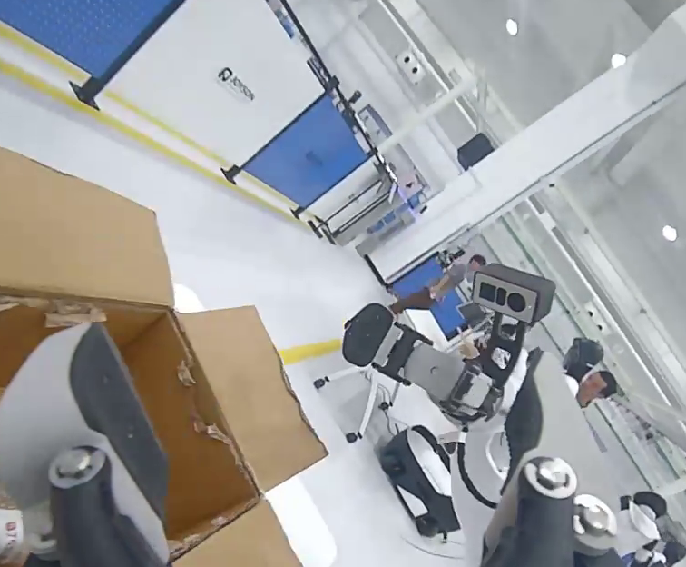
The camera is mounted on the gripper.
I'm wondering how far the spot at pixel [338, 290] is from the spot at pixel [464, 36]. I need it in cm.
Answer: 436.0
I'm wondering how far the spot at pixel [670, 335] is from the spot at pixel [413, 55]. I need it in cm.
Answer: 531.5
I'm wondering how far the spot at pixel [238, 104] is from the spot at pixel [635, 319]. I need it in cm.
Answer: 609.5
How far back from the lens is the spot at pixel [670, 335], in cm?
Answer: 603.8
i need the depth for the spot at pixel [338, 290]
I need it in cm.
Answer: 458.7
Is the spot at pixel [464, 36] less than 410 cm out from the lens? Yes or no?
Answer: No.
